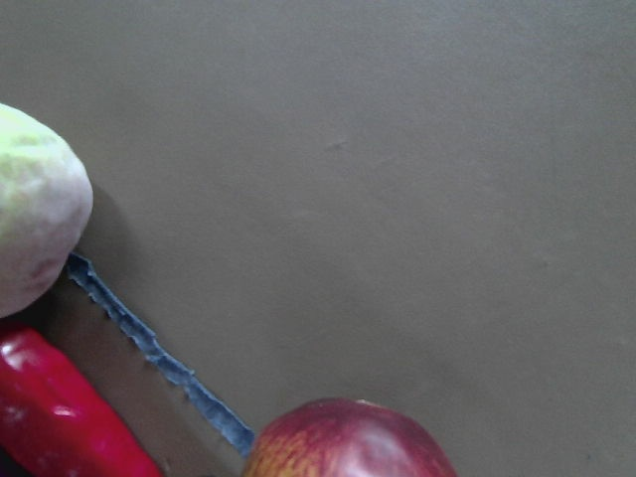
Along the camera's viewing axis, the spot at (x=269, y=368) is 18.0 cm out.
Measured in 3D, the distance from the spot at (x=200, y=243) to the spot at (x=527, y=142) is 13.5 cm.
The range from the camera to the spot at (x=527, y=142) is 17.9 cm.
